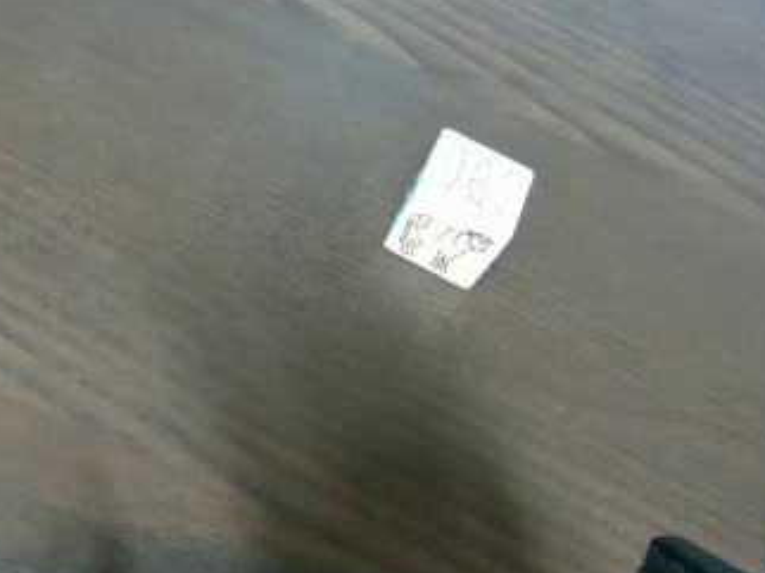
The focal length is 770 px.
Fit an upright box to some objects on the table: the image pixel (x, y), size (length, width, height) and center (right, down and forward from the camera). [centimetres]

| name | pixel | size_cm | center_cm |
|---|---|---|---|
| white rectangular block | [466, 203] | [3.0, 2.8, 3.1] | [2.0, -2.0, 23.9] |

